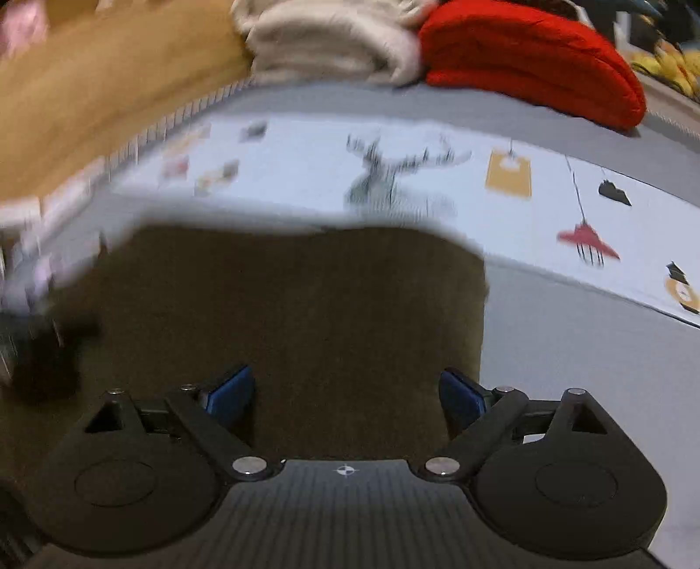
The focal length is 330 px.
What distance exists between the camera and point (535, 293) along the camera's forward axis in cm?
23.7

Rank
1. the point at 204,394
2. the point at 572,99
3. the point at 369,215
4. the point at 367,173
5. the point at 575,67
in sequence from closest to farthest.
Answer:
the point at 204,394 → the point at 369,215 → the point at 367,173 → the point at 575,67 → the point at 572,99

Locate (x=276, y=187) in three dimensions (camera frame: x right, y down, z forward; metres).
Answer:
(-0.089, -0.133, 0.389)

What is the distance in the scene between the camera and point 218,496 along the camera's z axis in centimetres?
4.7

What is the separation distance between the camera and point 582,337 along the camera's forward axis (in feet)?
0.664

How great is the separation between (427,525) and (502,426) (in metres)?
0.039

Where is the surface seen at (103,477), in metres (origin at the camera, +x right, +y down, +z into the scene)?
(-0.047, 0.036, 0.042)

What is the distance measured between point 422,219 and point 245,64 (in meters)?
0.980

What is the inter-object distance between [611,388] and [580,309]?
0.245 feet

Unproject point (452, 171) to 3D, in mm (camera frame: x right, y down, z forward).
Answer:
(131, -152, 376)

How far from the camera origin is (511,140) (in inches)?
17.26

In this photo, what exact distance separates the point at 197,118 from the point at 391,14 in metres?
0.568

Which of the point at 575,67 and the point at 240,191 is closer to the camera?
the point at 240,191

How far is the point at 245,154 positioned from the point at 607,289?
52.4 cm

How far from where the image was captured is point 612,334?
0.198 metres

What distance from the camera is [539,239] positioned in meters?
0.280

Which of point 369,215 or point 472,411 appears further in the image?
point 369,215

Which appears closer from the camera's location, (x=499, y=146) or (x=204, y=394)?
(x=204, y=394)

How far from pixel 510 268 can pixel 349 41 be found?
2.404ft

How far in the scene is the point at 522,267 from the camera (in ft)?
0.845

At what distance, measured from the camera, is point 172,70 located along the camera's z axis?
64.9 cm

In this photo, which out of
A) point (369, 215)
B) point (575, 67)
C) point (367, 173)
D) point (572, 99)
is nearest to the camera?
point (369, 215)

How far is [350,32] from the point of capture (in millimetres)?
609
